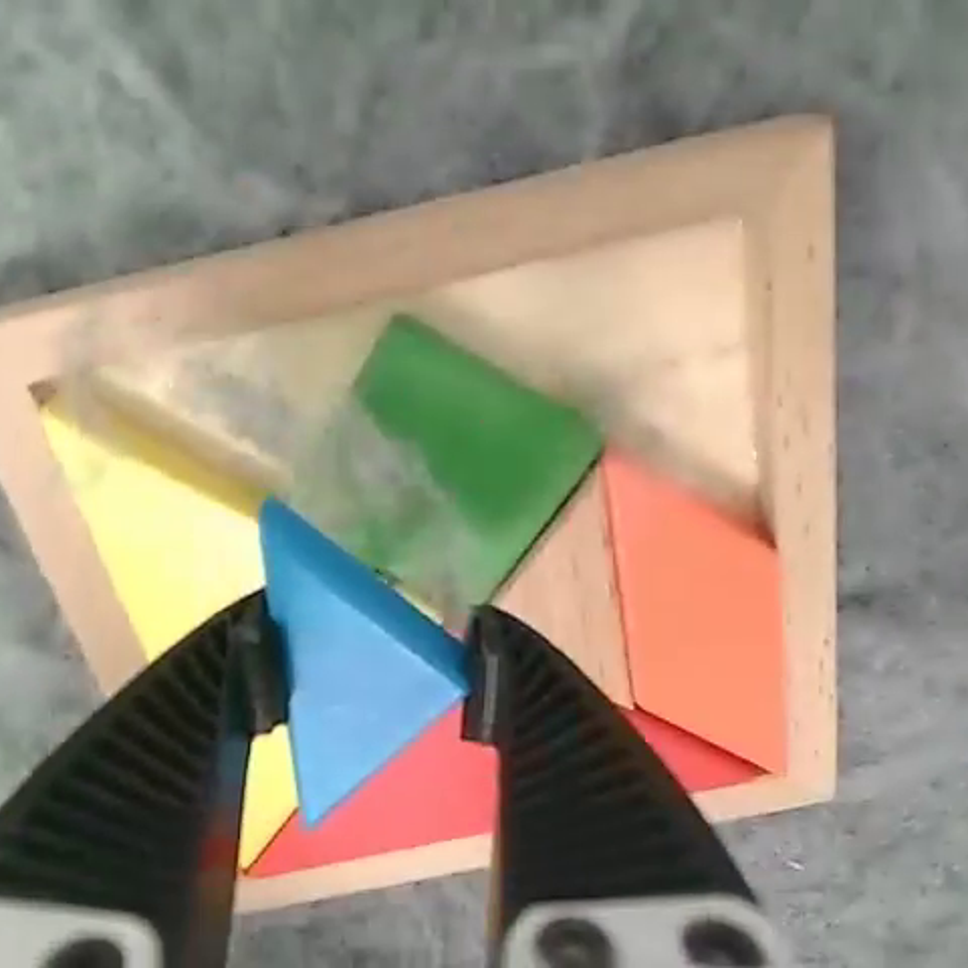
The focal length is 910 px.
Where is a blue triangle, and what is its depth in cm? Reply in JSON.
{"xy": [376, 670], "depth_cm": 11.9}
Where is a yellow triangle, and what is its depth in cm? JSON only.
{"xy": [174, 529], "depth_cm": 14.5}
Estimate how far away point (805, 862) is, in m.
0.188
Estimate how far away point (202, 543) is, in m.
0.145
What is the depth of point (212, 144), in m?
0.125
